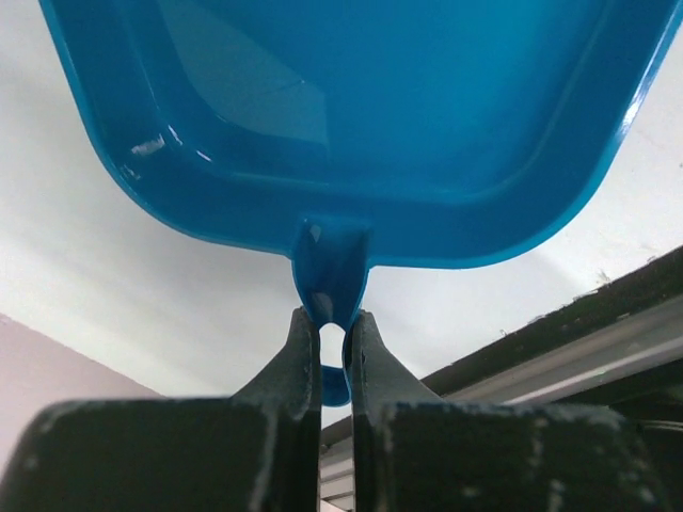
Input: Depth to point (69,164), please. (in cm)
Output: roughly 17.9 cm
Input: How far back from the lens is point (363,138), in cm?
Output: roughly 12.0 cm
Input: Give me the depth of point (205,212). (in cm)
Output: roughly 11.3 cm
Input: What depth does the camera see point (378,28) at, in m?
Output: roughly 0.104 m
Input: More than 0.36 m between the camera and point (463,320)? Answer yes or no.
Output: no
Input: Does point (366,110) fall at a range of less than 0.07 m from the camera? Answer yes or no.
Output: no
